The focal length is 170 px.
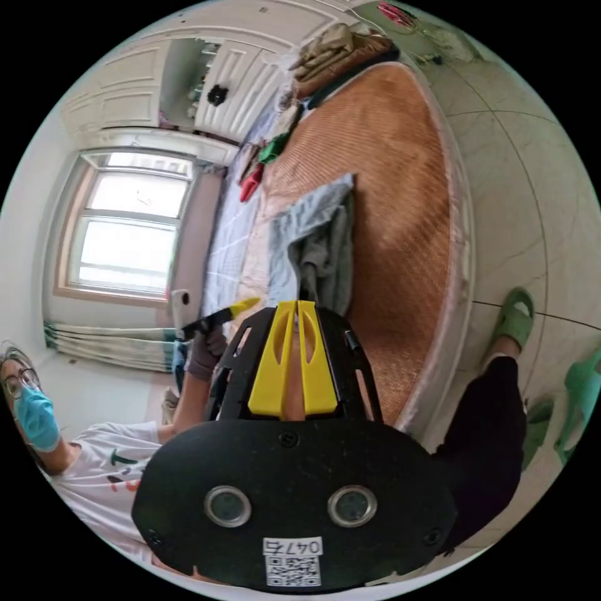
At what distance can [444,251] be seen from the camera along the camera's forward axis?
0.506 ft

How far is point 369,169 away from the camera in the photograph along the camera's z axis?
238 millimetres

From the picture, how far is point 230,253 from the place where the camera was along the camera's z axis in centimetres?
104.0

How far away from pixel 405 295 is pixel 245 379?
19.2 cm

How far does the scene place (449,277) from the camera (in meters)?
0.15

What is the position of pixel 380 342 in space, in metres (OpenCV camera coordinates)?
(0.097, 0.046, 0.206)

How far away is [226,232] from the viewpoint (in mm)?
1320

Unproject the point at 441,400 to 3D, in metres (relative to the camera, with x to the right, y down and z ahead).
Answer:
(0.157, 0.109, 0.145)

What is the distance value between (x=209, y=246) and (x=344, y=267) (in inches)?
94.32

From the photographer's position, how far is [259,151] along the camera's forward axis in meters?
0.72

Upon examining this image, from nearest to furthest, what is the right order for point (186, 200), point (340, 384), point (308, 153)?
point (340, 384)
point (308, 153)
point (186, 200)

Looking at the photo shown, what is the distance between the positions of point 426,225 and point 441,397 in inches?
7.97

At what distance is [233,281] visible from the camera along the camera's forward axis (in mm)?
846

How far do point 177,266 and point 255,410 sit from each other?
8.353 ft

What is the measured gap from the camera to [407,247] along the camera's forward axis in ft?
0.61

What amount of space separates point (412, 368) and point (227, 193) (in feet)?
7.38

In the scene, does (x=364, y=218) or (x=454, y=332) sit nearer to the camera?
(x=454, y=332)

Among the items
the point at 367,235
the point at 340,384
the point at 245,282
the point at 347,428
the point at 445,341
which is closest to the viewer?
the point at 347,428

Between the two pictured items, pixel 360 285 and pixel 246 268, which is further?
pixel 246 268

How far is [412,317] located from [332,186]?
0.876 ft

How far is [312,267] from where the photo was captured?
24.5 centimetres

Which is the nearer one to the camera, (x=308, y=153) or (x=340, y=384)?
(x=340, y=384)

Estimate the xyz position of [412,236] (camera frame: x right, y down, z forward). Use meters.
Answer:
(0.135, -0.084, 0.183)
